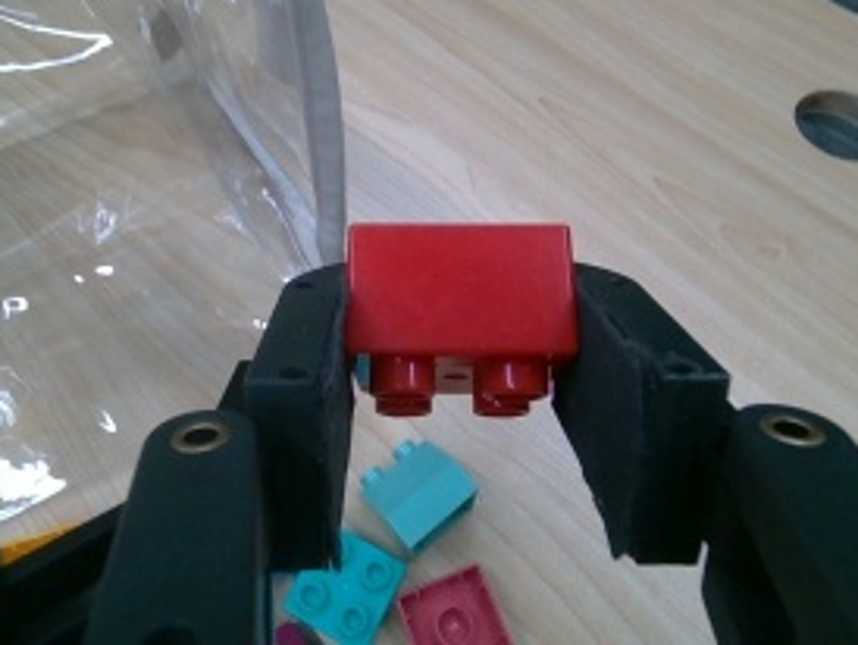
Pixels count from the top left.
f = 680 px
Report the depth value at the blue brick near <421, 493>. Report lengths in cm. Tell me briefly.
I'd estimate 23.4 centimeters.
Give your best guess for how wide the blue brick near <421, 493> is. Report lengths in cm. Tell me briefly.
My estimate is 3.0 centimeters.
